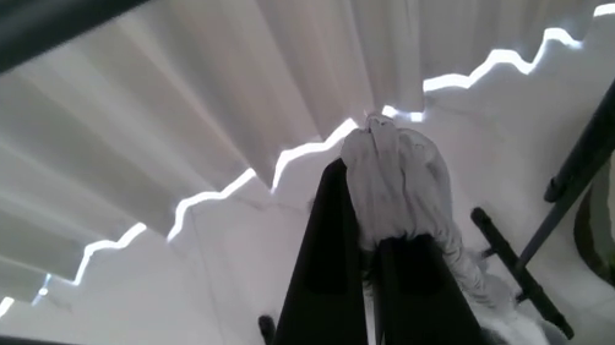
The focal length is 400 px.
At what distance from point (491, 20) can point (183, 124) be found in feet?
3.278

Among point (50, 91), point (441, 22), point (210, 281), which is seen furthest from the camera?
point (210, 281)

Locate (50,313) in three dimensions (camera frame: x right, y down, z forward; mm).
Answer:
(-927, 513, 1443)

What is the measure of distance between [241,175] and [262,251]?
29.1 centimetres

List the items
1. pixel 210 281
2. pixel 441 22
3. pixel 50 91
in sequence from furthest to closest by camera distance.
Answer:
pixel 210 281, pixel 441 22, pixel 50 91

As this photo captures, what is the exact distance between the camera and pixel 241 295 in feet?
4.180

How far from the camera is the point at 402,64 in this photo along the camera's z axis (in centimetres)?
120.0

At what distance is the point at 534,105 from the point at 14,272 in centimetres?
187.4

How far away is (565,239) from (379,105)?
0.682 m

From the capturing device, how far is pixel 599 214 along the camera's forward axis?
2.864 ft

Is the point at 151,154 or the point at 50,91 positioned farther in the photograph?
the point at 151,154

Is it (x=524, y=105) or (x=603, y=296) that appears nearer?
(x=603, y=296)

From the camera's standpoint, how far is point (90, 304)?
1.418m

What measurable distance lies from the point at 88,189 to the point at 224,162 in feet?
1.352

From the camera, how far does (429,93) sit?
143.0 centimetres

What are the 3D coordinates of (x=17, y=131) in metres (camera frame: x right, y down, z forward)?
(-0.685, -0.097, 0.956)

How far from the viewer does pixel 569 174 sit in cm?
60.7

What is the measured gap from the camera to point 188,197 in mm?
1467

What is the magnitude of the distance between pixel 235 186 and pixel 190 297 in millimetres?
413

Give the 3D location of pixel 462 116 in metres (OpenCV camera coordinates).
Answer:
(0.545, -0.194, 1.358)

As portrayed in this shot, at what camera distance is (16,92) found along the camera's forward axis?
2.986ft

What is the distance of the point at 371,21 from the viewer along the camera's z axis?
105.0cm
